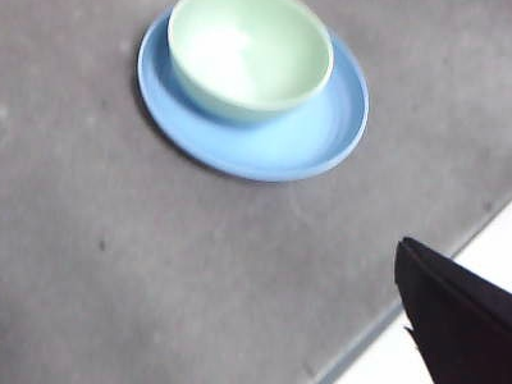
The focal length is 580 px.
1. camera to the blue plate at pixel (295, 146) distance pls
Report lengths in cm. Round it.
48cm
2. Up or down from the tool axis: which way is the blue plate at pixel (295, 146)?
down
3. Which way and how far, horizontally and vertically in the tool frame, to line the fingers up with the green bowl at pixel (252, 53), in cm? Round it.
6cm to the right and 6cm down
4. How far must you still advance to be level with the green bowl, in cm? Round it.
42cm
